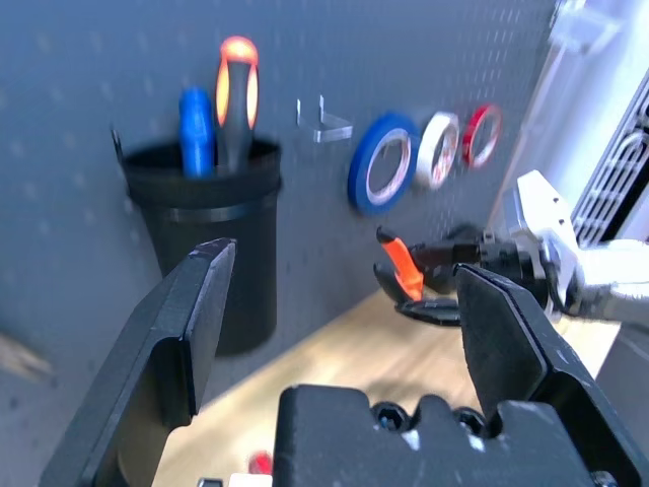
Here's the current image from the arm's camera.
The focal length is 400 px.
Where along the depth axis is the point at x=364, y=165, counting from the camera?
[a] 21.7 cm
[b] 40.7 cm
b
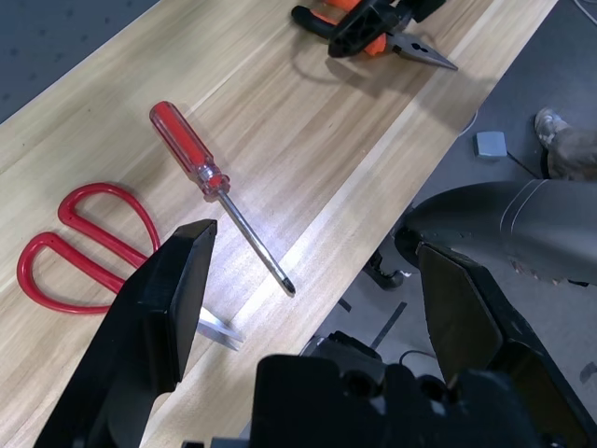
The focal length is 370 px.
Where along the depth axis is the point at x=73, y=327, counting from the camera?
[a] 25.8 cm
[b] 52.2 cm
a
